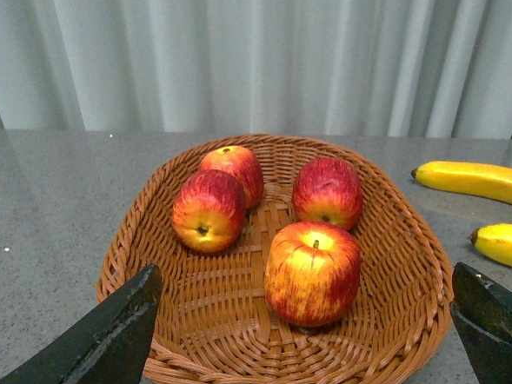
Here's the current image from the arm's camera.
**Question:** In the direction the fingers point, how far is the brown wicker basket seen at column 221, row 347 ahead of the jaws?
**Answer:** around 7.8 cm

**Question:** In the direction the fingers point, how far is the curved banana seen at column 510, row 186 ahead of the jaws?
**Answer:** around 29.9 cm

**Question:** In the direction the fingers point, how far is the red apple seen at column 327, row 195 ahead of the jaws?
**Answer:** around 19.6 cm

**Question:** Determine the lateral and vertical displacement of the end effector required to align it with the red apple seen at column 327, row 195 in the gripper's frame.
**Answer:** 4.3 cm right and 8.7 cm down

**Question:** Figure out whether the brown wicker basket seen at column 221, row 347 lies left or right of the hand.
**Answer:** left

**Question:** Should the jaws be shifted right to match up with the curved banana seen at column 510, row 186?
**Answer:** yes

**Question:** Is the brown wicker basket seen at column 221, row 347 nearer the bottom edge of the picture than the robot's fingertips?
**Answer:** yes

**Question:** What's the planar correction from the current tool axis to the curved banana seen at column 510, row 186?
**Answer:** 29.1 cm right and 13.4 cm down

